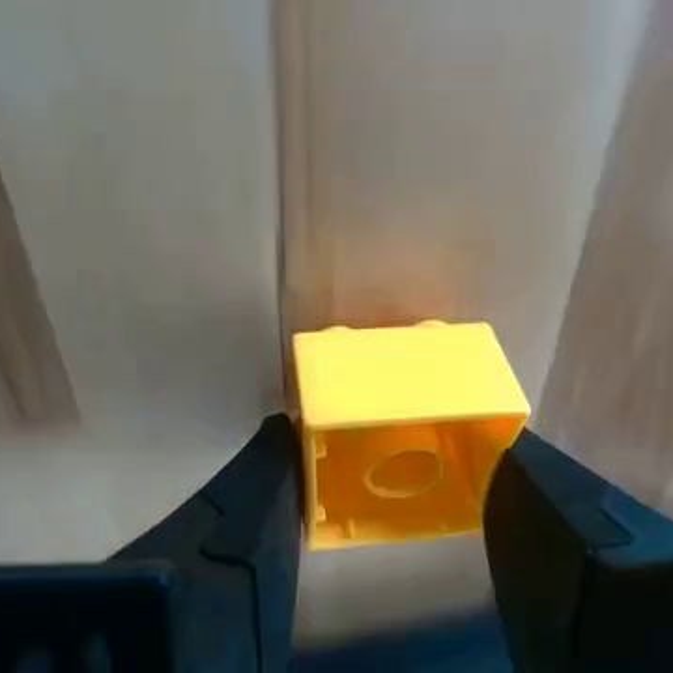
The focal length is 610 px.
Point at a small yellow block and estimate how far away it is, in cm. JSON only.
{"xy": [408, 429], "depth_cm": 9.5}
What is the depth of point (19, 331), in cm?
9.0
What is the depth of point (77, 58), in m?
0.070
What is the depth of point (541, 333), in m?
0.112
